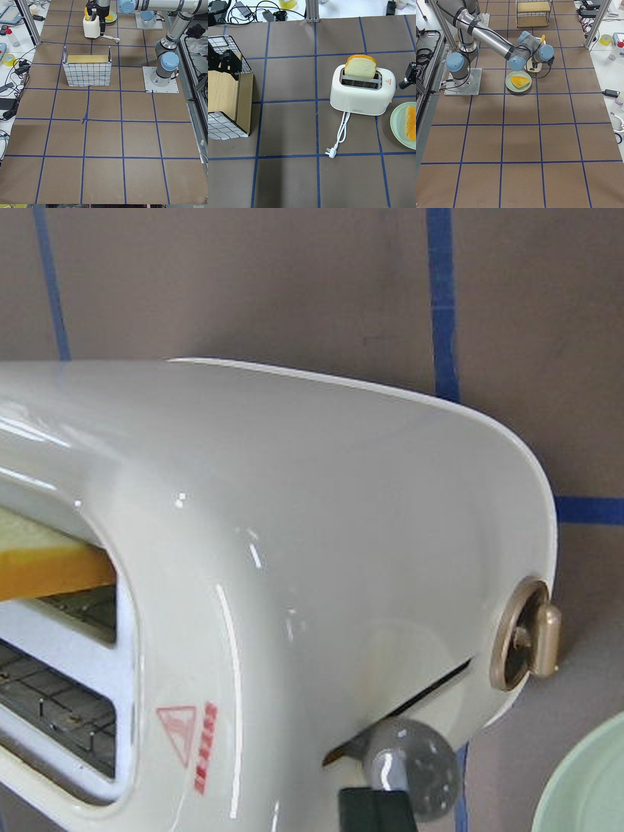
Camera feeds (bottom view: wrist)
What's the end-to-end length of the grey lever knob at pixel [409, 764]? Tell me briefly.
=> close to 0.9 inches
Teleop here, how wide is the grey lever knob at pixel [409, 764] so I can set the jaws? Tell me briefly.
=> I'd estimate 0.6 inches.
